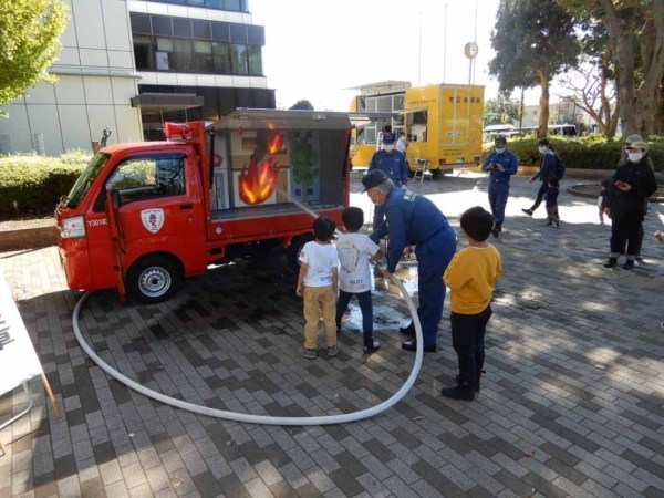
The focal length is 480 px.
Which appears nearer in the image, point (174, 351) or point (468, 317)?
point (468, 317)

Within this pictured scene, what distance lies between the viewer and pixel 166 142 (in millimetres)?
6121

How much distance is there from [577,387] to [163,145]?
5.11 meters

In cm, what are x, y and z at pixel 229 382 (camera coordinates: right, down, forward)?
(-88, 115, 414)

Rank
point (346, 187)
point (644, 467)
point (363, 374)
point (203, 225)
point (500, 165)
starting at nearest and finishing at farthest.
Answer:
point (644, 467) < point (363, 374) < point (203, 225) < point (346, 187) < point (500, 165)

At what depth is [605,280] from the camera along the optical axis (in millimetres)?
6602

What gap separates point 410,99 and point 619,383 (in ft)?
51.6

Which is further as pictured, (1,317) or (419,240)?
(419,240)

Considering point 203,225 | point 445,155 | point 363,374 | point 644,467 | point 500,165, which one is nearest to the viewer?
point 644,467

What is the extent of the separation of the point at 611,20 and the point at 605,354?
1205 centimetres

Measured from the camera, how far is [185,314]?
224 inches

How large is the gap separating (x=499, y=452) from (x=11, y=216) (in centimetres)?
1032

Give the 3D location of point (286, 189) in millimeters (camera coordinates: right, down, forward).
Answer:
(-726, -936, 7582)

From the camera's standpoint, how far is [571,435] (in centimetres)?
334

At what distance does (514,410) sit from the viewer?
3.66m

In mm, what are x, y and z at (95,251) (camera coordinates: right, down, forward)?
(-2707, 32, 5496)

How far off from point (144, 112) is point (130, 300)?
2293 centimetres

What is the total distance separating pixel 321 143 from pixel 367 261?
12.5 ft

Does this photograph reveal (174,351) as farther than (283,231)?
No

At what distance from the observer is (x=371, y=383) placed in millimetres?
4078

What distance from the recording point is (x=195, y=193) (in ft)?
19.4

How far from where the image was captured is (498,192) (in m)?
9.12

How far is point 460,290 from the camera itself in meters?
3.55
